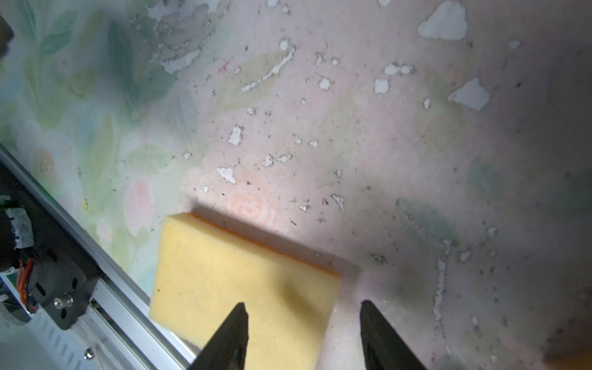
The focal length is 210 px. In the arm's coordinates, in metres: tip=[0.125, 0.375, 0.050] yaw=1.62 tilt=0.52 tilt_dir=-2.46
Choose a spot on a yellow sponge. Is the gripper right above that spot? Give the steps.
Yellow sponge: pixel (224, 282)
Spot straight below the gripper: (310, 290)
Error right in the image ≈ -0.053 m
Error up in the image ≈ -0.001 m
Image right, in the arm's axes = (cos(yaw), sin(yaw)) = (cos(1.62), sin(1.62)) = (-0.049, 0.999)
Image up, in the arm's axes = (-sin(yaw), cos(yaw)) = (-0.999, -0.049)
Move = error right × image right + error up × image up = -0.053 × (-0.049, 0.999) + (-0.001) × (-0.999, -0.049) = (0.004, -0.053) m
Goal = tip + move = (0.125, 0.375) + (0.004, -0.053) = (0.129, 0.322) m
Distance to move = √(0.004² + (-0.053)²) = 0.053 m
Lined up (within 0.02 m)? 0.053 ≥ 0.02, so no
